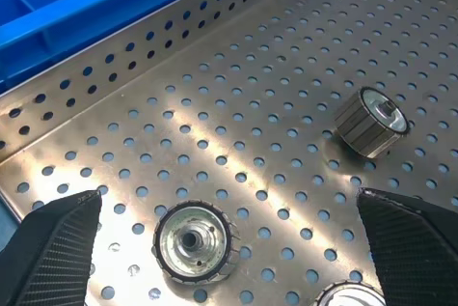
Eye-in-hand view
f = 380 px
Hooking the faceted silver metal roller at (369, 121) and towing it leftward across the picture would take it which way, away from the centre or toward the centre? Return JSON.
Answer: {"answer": "toward the centre"}
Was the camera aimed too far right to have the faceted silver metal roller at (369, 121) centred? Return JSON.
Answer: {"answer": "no"}
